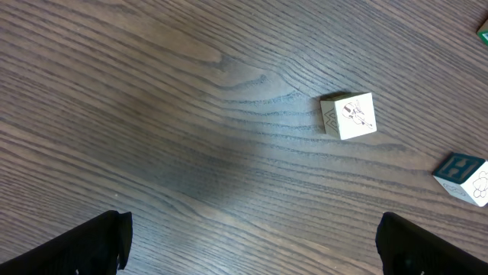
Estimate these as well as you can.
1. narrower than 0.052 metres, the cream cube at (348, 110)?
Yes
2. How far is the drawn-on cube at (460, 174) from me, looking through this camera? [m] Round it. Tell me briefly.
Estimated at 0.22 metres.
3. Based on this photo, what's the distance between the drawn-on cube at (460, 174) and the cream cube at (348, 110)? [m] Round it. Tell me briefly.
roughly 0.13 metres
